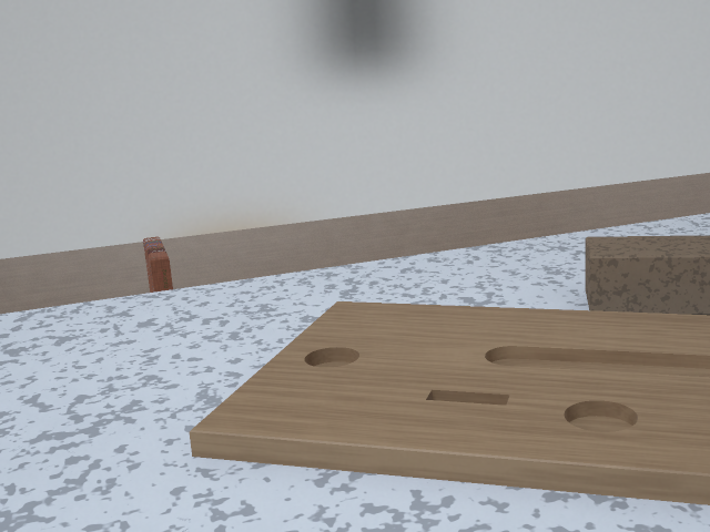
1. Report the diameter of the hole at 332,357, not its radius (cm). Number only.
2
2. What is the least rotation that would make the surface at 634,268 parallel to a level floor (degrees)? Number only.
90
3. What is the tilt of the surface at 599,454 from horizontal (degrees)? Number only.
0
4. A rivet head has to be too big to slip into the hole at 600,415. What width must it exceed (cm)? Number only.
2
